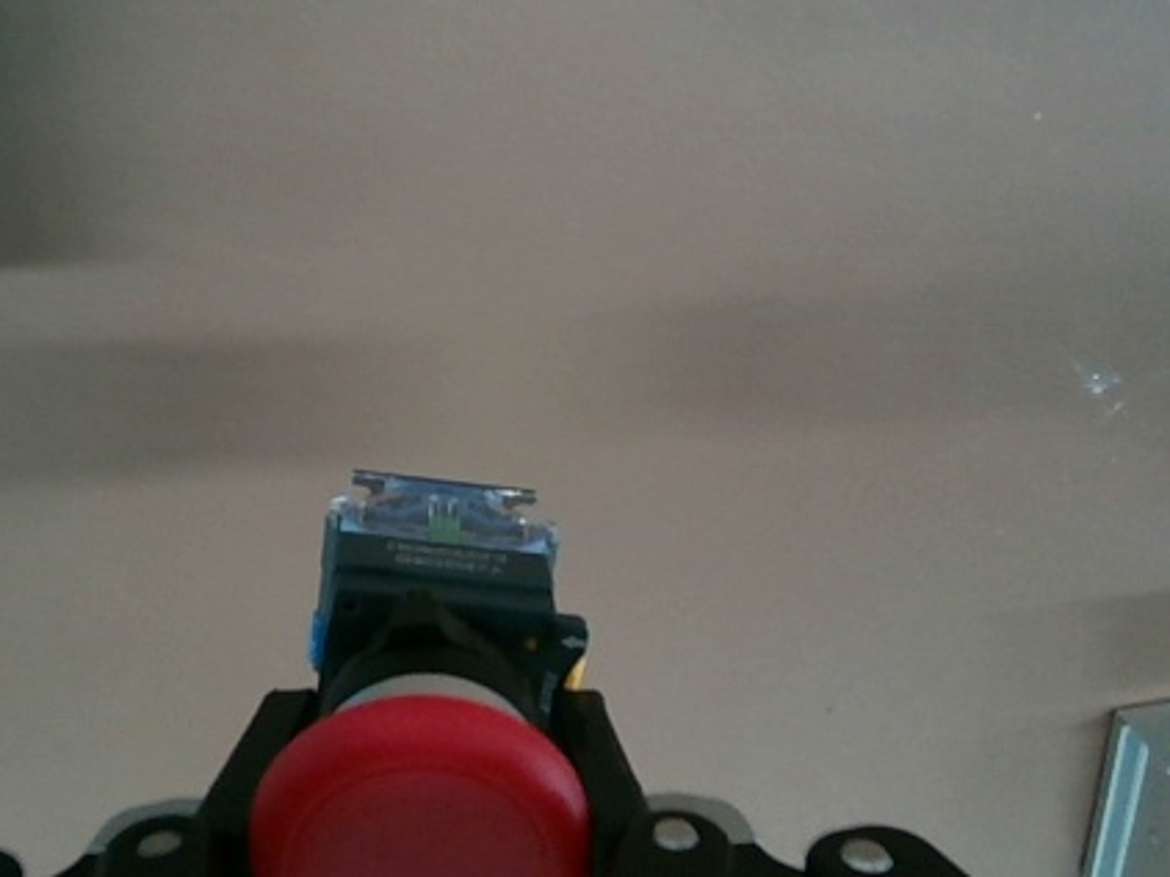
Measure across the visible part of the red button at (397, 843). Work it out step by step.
Real size ≈ 3.7 cm
Opposite edges: (250, 843), (590, 843)
Size in the image = 590 − 250 = 340 px
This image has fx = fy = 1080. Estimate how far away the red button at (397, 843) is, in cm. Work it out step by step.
Depth = focal length × real size / size in the image = 1080 × 3.7 / 340 = 11.8 cm
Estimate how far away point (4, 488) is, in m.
0.288
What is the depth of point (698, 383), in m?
0.300
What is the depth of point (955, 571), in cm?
33.8
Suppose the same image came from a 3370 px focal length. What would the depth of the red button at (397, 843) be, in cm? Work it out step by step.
Depth = focal length × real size / size in the image = 3370 × 3.7 / 340 = 36.7 cm
